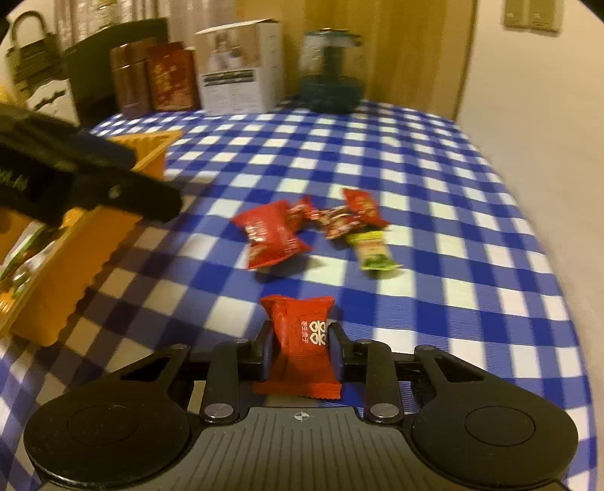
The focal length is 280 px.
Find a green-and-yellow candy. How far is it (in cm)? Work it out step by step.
Location: (372, 249)
Edge pixels: (357, 259), (387, 245)
Size in pixels = √((387 − 357)² + (259 − 245)²) = 33 px
Physical size ≈ 2.6 cm
Depth = focal length × physical size ÷ size in pixels = 280 × 2.6 ÷ 33 = 22.1 cm
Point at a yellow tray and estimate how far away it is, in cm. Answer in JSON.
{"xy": [87, 241], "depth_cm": 17.4}
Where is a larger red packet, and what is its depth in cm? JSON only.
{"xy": [270, 234], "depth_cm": 20.5}
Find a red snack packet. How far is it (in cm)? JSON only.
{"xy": [302, 340], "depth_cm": 12.8}
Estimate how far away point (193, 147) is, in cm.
38.2
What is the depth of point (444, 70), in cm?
44.1
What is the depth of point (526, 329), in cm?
16.8
